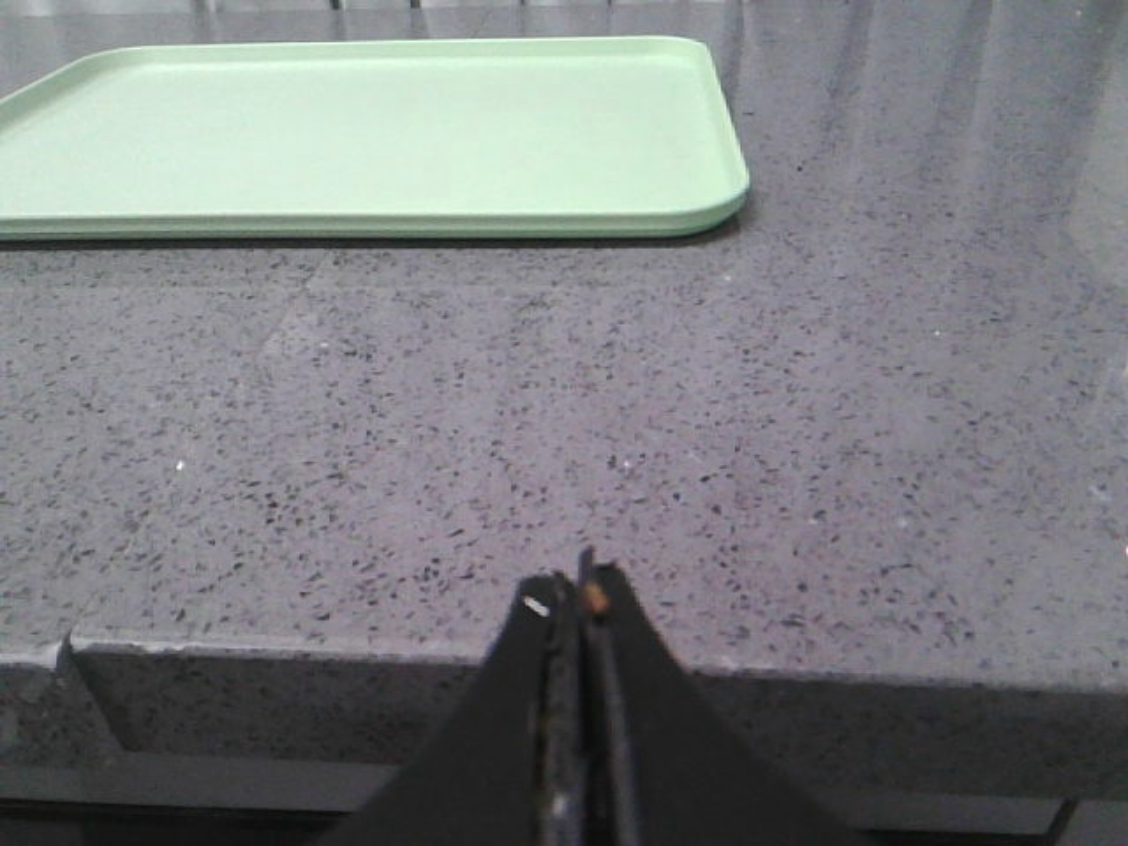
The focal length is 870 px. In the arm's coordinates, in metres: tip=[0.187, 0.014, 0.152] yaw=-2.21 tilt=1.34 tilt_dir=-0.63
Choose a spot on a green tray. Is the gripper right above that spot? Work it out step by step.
Green tray: at (526, 136)
Spot straight below the gripper: (598, 839)
Error right in the picture: about -0.020 m
Error up in the picture: about 0.340 m
Picture right, in the arm's axes = (cos(yaw), sin(yaw)) = (cos(-2.21), sin(-2.21)) = (-0.597, -0.803)
Picture up, in the arm's axes = (-sin(yaw), cos(yaw)) = (0.803, -0.597)
Move = error right * picture right + error up * picture up = -0.020 * (-0.597, -0.803) + 0.340 * (0.803, -0.597) = (0.285, -0.187) m
New position = tip + move = (0.187, 0.014) + (0.285, -0.187) = (0.472, -0.173) m
Length of the move = sqrt(0.285^2 + (-0.187)^2) = 0.341 m
Lined up (within 0.02 m)? 0.341 >= 0.02, so no
